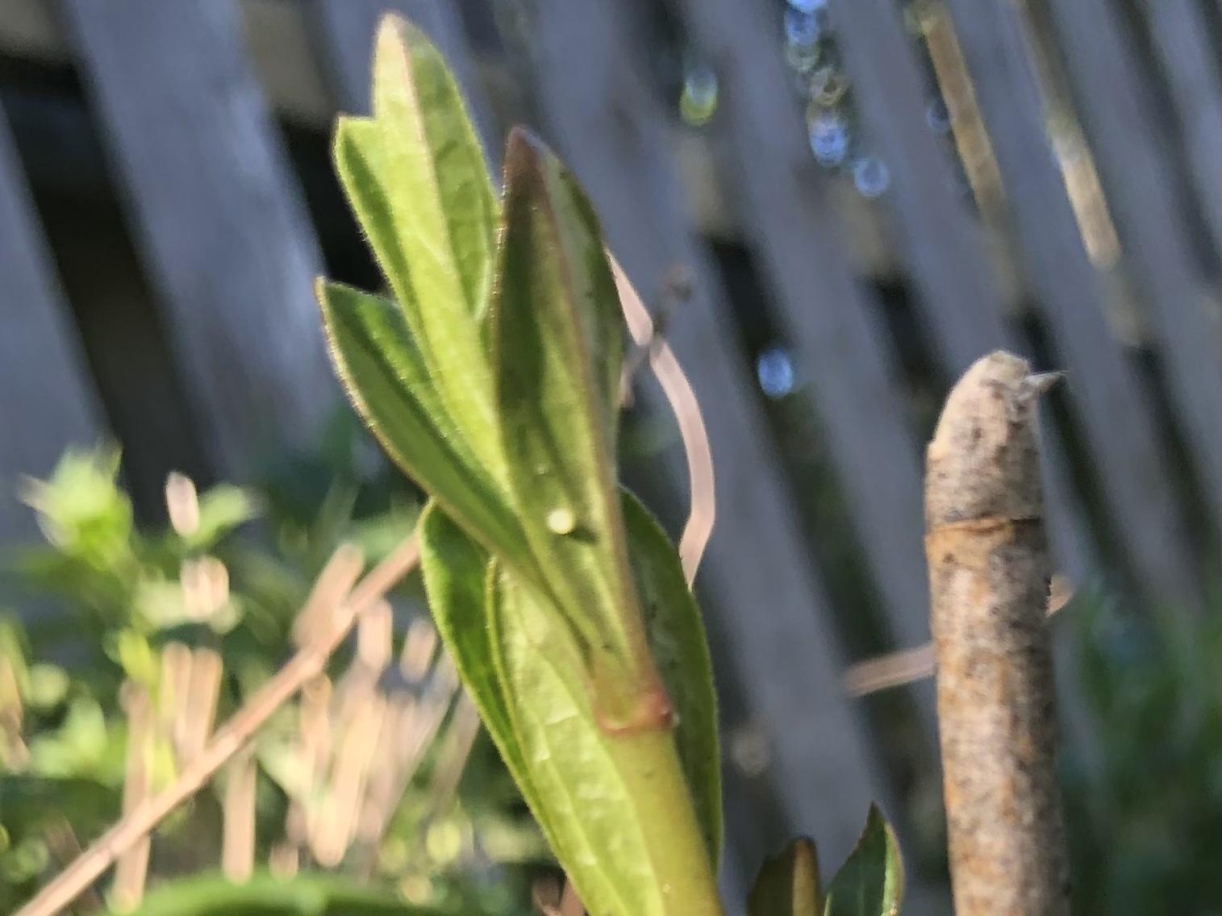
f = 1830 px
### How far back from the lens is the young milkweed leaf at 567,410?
About 0.124 m.

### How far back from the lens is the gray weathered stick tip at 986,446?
About 0.120 m.

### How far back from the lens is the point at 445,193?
About 0.126 m.

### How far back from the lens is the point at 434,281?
About 0.126 m.

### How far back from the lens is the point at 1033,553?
About 0.119 m.

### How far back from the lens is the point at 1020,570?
About 0.119 m.

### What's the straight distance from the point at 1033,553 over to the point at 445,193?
About 0.047 m.

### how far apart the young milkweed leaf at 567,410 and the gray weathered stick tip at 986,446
About 0.028 m.

